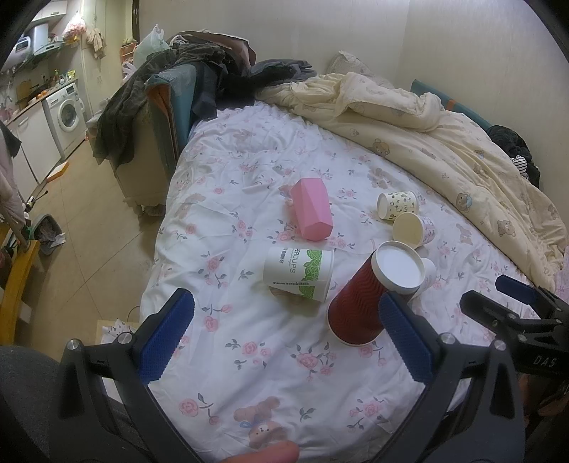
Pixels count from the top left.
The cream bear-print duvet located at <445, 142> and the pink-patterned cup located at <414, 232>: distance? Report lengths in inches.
21.6 in

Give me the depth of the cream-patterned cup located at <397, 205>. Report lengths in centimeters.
38.2 cm

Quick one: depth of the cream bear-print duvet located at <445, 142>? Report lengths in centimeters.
60.0 cm

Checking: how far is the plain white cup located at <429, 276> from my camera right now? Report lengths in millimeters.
268 mm

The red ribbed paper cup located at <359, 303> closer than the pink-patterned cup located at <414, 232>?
yes

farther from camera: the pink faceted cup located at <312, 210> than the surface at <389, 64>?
no

